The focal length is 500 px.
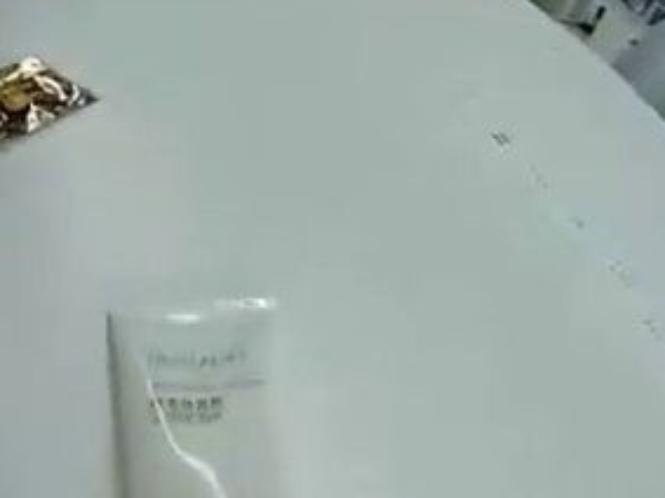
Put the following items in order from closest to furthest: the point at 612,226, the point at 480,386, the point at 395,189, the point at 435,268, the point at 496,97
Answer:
the point at 480,386
the point at 435,268
the point at 395,189
the point at 612,226
the point at 496,97

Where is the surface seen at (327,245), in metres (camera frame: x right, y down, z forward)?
(-0.002, -0.002, 0.215)

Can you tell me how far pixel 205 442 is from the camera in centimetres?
14.4

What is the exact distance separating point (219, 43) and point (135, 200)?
15.9cm

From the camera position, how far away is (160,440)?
5.49 inches

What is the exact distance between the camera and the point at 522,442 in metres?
0.187

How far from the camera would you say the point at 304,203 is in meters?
0.227

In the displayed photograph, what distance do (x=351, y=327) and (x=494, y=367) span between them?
6.9 cm

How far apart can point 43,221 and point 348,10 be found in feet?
1.103

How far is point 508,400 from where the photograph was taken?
0.197 meters

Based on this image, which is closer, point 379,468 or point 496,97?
point 379,468

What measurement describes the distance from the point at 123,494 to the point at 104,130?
172 millimetres

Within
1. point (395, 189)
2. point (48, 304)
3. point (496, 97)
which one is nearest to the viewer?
point (48, 304)

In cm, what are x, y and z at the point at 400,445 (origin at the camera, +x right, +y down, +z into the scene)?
(2.7, 6.8, 16.7)

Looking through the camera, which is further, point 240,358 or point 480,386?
point 480,386

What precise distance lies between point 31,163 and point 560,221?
0.303m

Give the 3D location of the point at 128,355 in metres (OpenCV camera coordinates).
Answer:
(-0.068, 0.035, 0.153)

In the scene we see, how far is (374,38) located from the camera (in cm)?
38.1

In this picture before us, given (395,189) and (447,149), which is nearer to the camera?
(395,189)

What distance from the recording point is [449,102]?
1.139 ft

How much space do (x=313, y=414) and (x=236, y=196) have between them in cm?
10.3

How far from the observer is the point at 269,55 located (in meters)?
0.309

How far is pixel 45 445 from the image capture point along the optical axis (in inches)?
4.90
